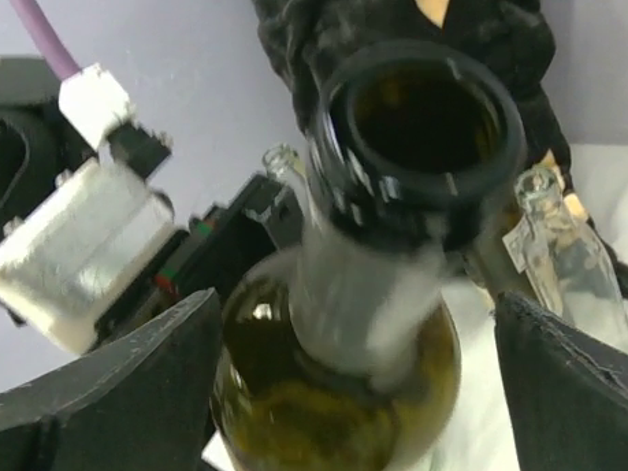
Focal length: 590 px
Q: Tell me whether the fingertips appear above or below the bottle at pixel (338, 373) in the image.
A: above
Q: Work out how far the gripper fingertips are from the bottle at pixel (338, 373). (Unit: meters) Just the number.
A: 0.018
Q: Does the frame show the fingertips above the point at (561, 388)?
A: yes
